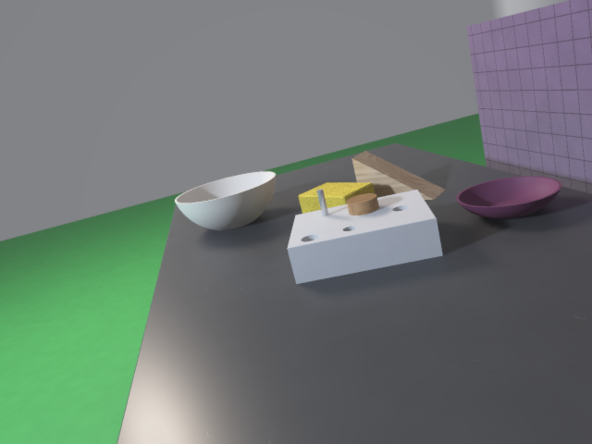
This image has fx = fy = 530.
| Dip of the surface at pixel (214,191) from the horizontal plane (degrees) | 70 |
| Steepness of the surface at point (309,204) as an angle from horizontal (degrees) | 90 |
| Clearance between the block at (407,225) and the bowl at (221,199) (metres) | 0.15 |
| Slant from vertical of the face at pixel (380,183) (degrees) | 0 |
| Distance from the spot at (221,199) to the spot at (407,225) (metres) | 0.35 |
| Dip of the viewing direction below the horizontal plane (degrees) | 16 |
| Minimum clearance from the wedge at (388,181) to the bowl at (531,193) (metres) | 0.08 |
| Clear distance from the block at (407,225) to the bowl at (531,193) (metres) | 0.04 |
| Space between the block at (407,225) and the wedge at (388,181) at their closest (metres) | 0.09 |
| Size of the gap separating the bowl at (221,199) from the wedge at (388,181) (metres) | 0.14 |
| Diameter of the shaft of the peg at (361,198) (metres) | 0.04 |
